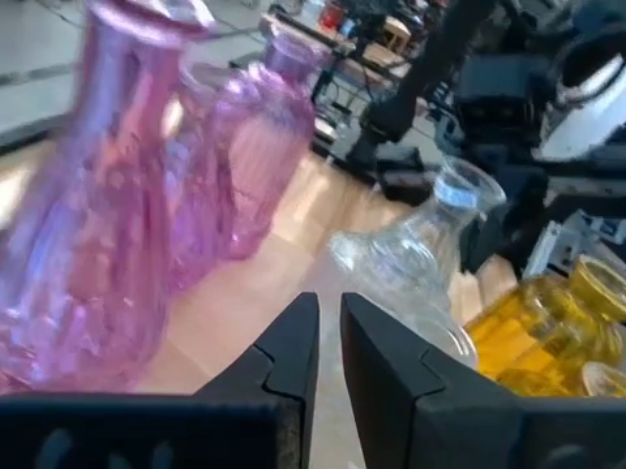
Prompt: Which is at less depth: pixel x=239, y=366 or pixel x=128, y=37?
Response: pixel x=239, y=366

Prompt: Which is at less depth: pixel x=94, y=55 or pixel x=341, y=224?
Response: pixel x=94, y=55

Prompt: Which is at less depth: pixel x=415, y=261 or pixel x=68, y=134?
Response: pixel x=68, y=134

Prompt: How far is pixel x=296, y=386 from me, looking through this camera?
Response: ~6.0 cm

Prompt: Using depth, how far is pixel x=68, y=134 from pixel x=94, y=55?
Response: ~2.4 cm

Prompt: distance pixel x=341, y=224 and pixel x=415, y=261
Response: ~49.1 cm

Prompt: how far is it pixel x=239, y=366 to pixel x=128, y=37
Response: ~8.0 cm

